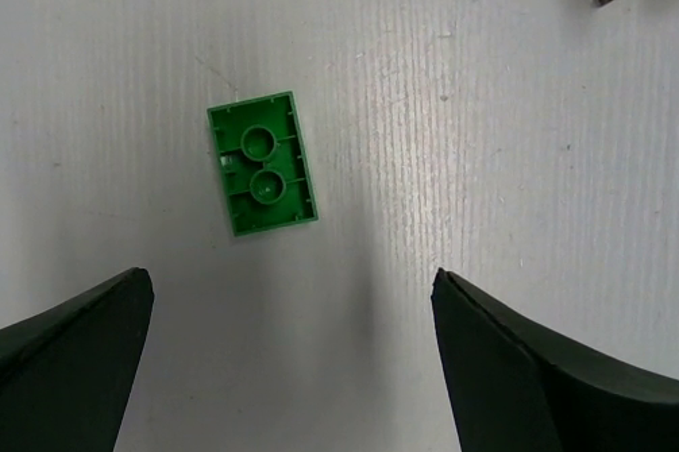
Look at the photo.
Length of the green lego at (257, 134) (longest side) (mm)? Roughly is fine.
47
Would the green lego at (257, 134) make it through a 70 millimetres-wide passage? Write 1 for yes and 0 for no.
1
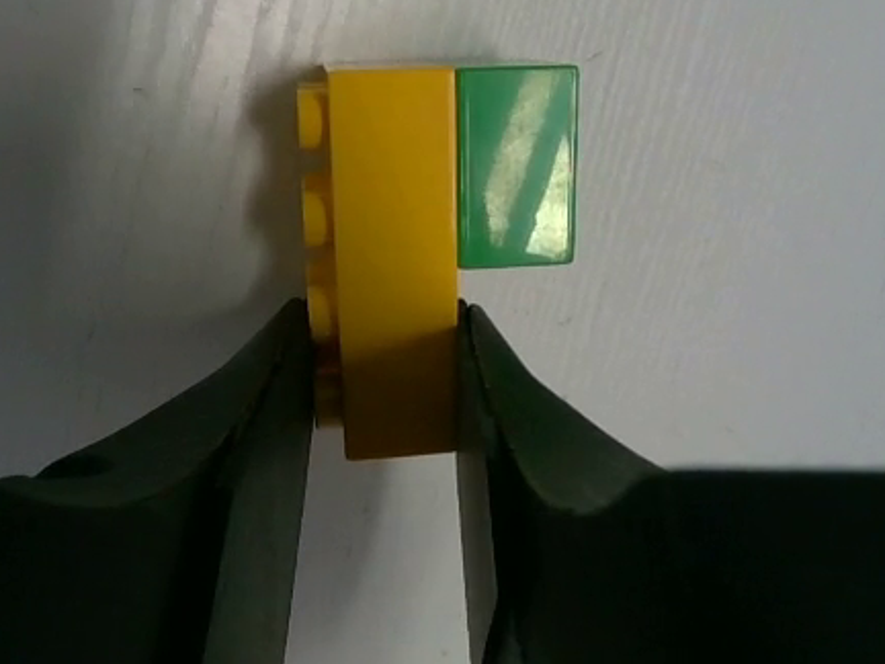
Length of the square green brick at (517, 109) (longest side) (mm)? Roughly is fine.
31
Would the yellow lego at (382, 210) make it through a 34 millimetres-wide passage? Write 1 for yes and 0 for no.
1
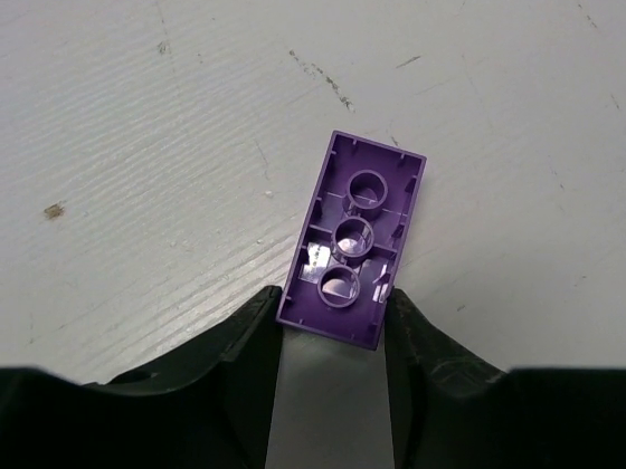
Length of the purple lego at (353, 233) (longest side) (mm)? Roughly is fine.
64
Would the purple lego at (353, 233) make it through a 20 millimetres-wide passage? Write 1 for yes and 0 for no.
0
